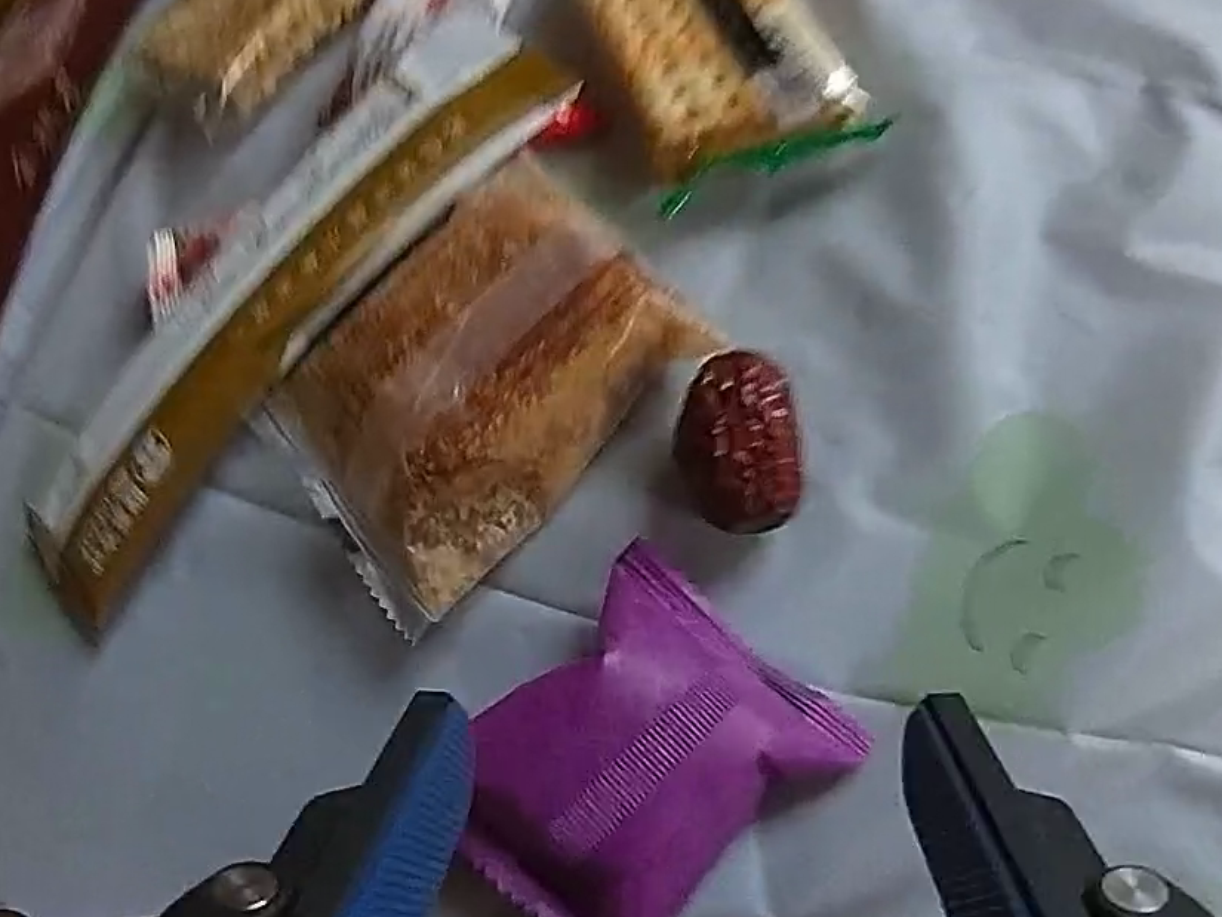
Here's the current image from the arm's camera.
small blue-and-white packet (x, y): no small blue-and-white packet in this image
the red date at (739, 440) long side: 34 mm
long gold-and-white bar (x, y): (307, 307)
